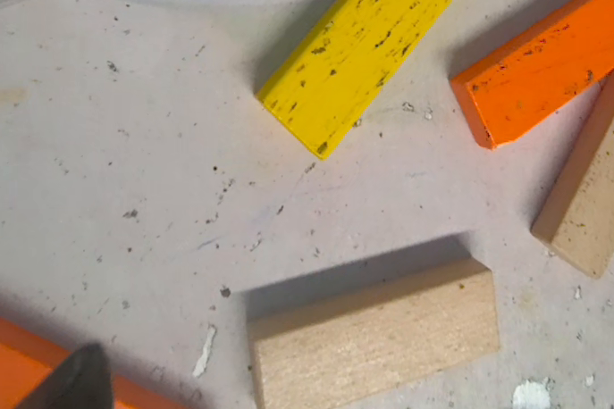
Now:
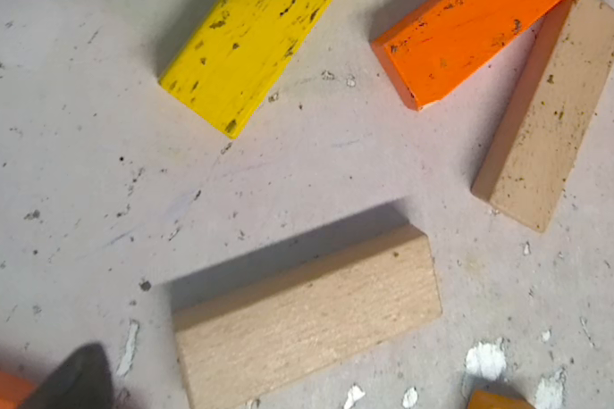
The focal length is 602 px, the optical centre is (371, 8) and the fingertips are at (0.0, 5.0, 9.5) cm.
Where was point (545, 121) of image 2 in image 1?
[608, 171]
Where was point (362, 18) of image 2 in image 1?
[444, 55]
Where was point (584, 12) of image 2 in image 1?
out of view
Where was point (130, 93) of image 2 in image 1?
[228, 106]
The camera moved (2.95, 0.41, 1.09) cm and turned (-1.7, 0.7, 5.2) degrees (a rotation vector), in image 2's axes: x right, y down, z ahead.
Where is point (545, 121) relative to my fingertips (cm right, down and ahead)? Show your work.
Same point in image 1: (608, 171)
Lens distortion: small
With the camera's turn undone = (608, 171) rotated by (1.7, -0.7, -5.2) degrees = (611, 130)
Disparity in x = 611 - 545 = 66 px
Pixels from centre = 611 - 371 = 240 px
Depth = (focal length * move right - pixels from centre * move ahead) / disparity = (602 * 2.95 - 240 * 1.09) / 66 = (1775.9 - 261.6) / 66 = 1514.3 / 66 = 22.9 cm
Right of the camera ~ 6.6 cm
Down from the camera ~ 4.0 cm
From the fingertips = (right, down, depth) - fingertips = (6.6, 4.0, 22.9) - (0.0, 5.0, 9.5) = (6.6, -1.0, 13.4) cm
Between the fingers? no
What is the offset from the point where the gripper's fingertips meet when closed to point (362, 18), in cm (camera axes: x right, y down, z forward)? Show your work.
Same point in image 1: (444, 55)
Lens distortion: small
With the camera's turn undone = (444, 55) rotated by (1.7, -0.7, -5.2) degrees = (440, 31)
Disparity in x = 440 - 362 = 78 px
Pixels from centre = 440 - 371 = 69 px
Depth = (focal length * move right - pixels from centre * move ahead) / disparity = (602 * 2.95 - 69 * 1.09) / 78 = (1775.9 - 75.21) / 78 = 1700.69 / 78 = 21.8 cm
Right of the camera = (x - centre x) * depth / focal length = (362 - 371) * 21.8 / 602 = -0.3 cm
Down from the camera = (y - centre y) * depth / focal length = (18 - 8) * 21.8 / 602 = 0.4 cm
From the fingertips = (right, down, depth) - fingertips = (-0.3, 0.4, 21.8) - (0.0, 5.0, 9.5) = (-0.3, -4.6, 12.3) cm
Between the fingers? no
